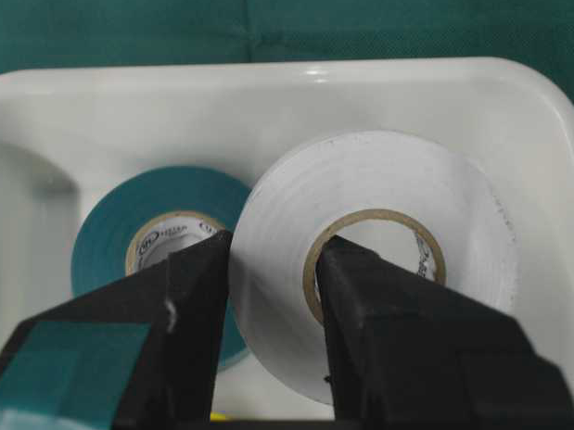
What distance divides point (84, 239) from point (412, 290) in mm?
134

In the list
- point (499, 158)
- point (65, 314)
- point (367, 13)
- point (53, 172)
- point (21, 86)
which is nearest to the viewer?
point (65, 314)

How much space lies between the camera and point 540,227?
232 mm

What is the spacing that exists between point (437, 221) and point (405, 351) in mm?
51

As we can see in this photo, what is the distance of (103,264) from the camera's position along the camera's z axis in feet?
0.663

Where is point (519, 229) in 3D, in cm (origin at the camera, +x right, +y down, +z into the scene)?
(9.3, 0.6, 24.1)

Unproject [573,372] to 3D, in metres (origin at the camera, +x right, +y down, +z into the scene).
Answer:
(0.102, 0.056, 0.214)

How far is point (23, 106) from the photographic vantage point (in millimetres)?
203

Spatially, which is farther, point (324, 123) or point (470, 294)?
point (324, 123)

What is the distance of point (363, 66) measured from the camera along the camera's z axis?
0.725ft

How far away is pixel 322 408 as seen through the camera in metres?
0.210

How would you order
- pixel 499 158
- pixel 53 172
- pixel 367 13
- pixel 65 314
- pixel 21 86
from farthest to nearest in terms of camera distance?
pixel 367 13, pixel 499 158, pixel 53 172, pixel 21 86, pixel 65 314

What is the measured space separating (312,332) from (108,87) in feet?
0.400

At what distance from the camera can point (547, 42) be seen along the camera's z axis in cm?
28.9

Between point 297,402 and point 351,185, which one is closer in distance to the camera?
point 351,185

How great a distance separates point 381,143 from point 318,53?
0.159 meters

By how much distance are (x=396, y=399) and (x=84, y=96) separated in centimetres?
16.6

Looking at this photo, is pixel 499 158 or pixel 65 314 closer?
pixel 65 314

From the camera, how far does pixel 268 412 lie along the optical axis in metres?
0.209

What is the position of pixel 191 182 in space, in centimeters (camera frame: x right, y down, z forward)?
(-3.5, -1.2, 21.8)

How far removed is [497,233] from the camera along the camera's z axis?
0.128m

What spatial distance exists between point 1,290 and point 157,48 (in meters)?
0.124

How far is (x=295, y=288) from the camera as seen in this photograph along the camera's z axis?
0.429ft
